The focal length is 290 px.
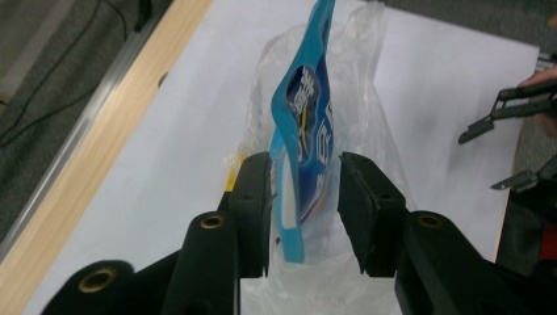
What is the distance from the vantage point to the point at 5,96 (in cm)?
120.2

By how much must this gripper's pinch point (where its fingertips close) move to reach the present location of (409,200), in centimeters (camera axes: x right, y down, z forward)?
(15.3, 4.6, 24.1)

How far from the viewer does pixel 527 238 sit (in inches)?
16.04

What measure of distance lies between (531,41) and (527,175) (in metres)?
1.213

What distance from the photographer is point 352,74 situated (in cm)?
38.9

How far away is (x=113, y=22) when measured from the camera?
4.274ft

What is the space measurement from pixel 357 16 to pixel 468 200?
0.306 m

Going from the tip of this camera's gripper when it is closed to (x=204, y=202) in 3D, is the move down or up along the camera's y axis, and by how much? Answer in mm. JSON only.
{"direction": "down", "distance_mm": 52}

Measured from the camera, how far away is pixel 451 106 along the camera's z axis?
0.394 meters

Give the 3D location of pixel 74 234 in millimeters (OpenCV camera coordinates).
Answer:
(-270, 101, 372)

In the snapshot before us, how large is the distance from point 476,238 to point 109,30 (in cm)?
154.4

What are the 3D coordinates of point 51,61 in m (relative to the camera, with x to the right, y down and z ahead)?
(-1.003, -0.428, 1.249)

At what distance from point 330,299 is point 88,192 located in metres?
0.361

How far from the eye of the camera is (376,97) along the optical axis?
38.0 centimetres

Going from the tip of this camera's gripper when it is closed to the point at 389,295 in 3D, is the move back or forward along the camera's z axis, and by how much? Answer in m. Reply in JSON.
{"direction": "forward", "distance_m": 0.218}

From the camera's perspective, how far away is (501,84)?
39.9cm

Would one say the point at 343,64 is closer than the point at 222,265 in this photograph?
No

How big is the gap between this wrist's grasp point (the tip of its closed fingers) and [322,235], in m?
0.247

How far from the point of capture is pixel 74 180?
41.4 centimetres

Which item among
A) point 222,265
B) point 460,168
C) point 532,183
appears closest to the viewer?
point 222,265

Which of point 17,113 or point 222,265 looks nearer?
point 222,265

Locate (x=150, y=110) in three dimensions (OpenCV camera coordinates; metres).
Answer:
(-0.189, -0.069, 0.419)

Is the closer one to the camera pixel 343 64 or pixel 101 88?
pixel 343 64

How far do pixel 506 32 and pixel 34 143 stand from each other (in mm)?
1957

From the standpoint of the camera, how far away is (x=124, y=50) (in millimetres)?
1242

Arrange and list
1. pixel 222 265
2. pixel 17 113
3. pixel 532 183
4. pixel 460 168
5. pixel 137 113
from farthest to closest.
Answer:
pixel 17 113 > pixel 137 113 > pixel 460 168 > pixel 532 183 > pixel 222 265

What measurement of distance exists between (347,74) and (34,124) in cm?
134.7
